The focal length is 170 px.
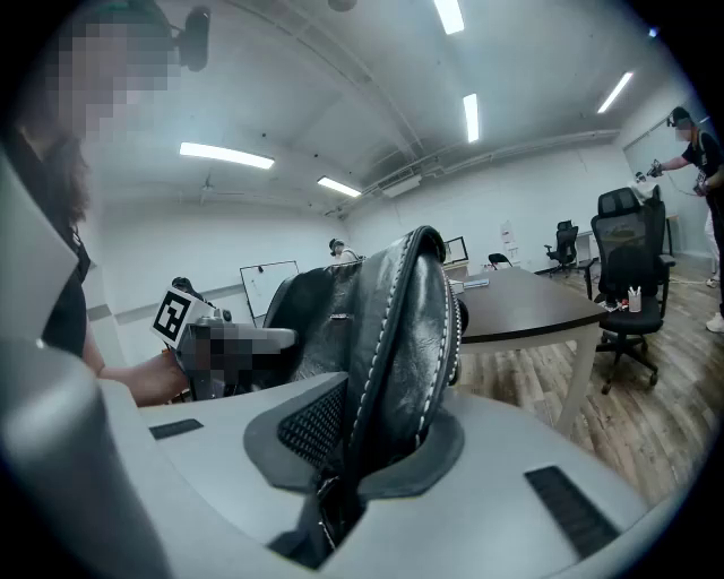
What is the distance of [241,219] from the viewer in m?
2.85

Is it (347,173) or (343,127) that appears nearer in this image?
(343,127)

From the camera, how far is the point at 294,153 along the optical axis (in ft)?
8.14

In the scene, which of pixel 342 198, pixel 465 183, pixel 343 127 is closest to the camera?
pixel 343 127

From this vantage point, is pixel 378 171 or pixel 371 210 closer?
pixel 378 171

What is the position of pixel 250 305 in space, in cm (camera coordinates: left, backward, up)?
(190.2, -265.2, -36.0)

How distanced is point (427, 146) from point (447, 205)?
1.51 m

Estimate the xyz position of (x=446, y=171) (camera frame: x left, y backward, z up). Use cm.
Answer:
(-194.4, -323.2, 258.8)

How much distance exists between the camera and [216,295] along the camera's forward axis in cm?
230.7

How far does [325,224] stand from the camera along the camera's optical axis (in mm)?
4756

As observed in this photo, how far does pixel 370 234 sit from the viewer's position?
5121 millimetres

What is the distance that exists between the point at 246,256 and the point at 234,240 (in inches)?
14.48

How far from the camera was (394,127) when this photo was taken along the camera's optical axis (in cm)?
229.7

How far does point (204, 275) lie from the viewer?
7.210ft

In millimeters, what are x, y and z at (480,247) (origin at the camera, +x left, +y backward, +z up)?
(-2818, -3513, 898)

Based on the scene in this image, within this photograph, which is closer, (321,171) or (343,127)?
(343,127)

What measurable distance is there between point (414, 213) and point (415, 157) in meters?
1.41

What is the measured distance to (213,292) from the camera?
2272 mm

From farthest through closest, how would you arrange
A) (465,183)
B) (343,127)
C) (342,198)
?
(342,198)
(465,183)
(343,127)

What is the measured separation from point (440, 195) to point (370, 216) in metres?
2.10

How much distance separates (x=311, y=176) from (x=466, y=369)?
4.18 m

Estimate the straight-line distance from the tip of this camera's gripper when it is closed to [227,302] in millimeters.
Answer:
3219

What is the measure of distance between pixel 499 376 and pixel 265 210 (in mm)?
4547

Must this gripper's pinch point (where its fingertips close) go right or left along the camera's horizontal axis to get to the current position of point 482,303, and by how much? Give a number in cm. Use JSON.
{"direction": "right", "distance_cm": 54.7}

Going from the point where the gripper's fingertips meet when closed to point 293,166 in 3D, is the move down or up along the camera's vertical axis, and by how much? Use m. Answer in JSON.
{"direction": "up", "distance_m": 2.330}

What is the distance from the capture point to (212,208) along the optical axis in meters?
2.40

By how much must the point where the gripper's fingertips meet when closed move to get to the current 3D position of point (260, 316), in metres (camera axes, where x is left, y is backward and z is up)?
(1.759, -2.647, -0.496)
